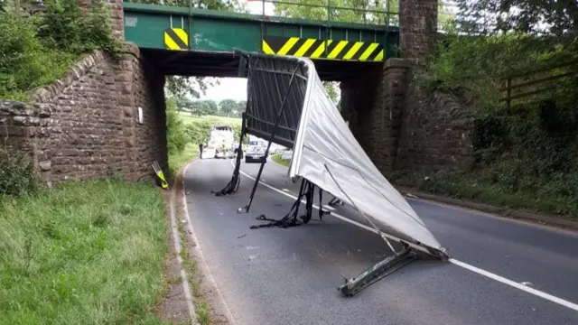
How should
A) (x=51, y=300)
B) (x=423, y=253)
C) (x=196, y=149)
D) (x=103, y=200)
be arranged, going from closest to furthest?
(x=51, y=300), (x=423, y=253), (x=103, y=200), (x=196, y=149)

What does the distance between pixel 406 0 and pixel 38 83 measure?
12.6 meters

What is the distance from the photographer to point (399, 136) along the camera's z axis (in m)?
17.2

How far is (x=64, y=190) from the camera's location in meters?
9.59

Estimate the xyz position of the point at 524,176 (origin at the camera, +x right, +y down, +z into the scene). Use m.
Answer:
(5.88, 0.35, 11.17)

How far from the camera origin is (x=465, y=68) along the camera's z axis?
14.2 m

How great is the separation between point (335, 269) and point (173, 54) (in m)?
12.4

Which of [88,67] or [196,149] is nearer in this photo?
[88,67]

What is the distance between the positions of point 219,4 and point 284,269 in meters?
22.2

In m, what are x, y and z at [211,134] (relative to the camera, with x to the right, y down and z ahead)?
(-9.32, -3.32, 53.97)

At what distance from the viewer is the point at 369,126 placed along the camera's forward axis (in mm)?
18984

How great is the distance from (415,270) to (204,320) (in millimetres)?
2994

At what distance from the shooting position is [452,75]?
49.4ft

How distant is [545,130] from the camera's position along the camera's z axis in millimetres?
11430

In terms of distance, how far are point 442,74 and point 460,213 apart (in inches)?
251

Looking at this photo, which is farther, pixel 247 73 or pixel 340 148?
pixel 247 73

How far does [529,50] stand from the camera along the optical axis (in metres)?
10.7

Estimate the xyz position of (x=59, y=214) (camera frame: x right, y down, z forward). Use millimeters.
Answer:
(-3761, 850, 7320)

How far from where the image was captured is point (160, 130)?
20.2 m

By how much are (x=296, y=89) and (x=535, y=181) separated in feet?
21.1

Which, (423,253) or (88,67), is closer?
(423,253)

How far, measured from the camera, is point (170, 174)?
21.5 meters

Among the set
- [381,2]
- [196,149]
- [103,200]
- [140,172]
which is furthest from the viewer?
[196,149]
